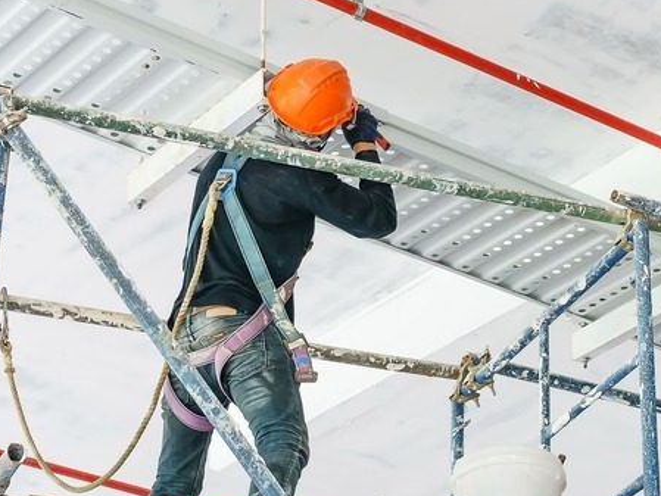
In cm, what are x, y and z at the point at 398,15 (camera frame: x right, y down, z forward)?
(27, -92, 774)

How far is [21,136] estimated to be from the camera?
19.1 feet

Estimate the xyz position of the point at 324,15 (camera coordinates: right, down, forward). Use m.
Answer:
(-0.02, -0.91, 7.68)

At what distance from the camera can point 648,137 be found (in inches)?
322

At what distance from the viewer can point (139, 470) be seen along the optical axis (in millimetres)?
10477

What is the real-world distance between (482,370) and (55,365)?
110 inches

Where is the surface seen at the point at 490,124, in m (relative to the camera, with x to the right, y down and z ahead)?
(0.68, -0.53, 8.31)

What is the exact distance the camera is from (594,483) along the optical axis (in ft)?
35.7

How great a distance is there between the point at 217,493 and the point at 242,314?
13.9 feet

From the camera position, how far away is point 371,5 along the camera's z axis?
7.68m

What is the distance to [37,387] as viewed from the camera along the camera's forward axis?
10095mm

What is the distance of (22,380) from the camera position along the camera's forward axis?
10.1m

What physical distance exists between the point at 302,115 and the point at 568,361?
3.40m

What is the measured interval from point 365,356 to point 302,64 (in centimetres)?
186

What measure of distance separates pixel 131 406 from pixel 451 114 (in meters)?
2.82

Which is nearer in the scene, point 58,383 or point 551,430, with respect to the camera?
point 551,430

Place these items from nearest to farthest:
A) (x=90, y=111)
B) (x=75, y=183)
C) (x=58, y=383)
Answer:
(x=90, y=111), (x=75, y=183), (x=58, y=383)

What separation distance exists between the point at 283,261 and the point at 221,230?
9.1 inches

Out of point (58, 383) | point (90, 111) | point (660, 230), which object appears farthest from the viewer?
point (58, 383)

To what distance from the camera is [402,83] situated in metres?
8.09

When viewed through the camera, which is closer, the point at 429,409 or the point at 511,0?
the point at 511,0

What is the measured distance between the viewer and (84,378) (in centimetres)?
1000

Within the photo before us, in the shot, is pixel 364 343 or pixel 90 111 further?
pixel 364 343
